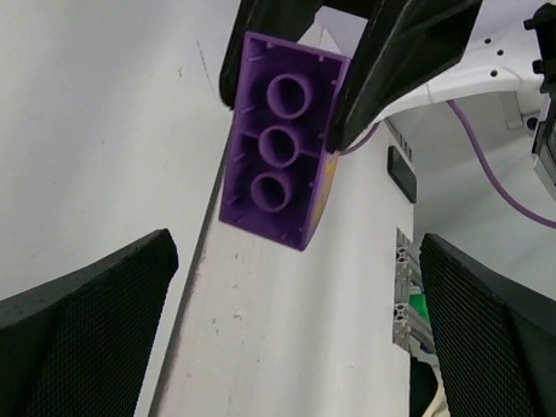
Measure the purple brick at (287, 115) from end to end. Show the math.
True size ≈ 5.9 cm
Opposite edges: (270, 239), (297, 44)
Size in pixels = √((297 - 270)² + (239 - 44)²) = 197 px
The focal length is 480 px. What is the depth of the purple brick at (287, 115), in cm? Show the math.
Depth = focal length × true size / size in pixels = 480 × 5.9 / 197 = 14.4 cm
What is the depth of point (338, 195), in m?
0.791
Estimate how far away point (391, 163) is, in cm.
102.1
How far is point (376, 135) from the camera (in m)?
0.996
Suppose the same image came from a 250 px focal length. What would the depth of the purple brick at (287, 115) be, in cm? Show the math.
Depth = focal length × true size / size in pixels = 250 × 5.9 / 197 = 7.5 cm
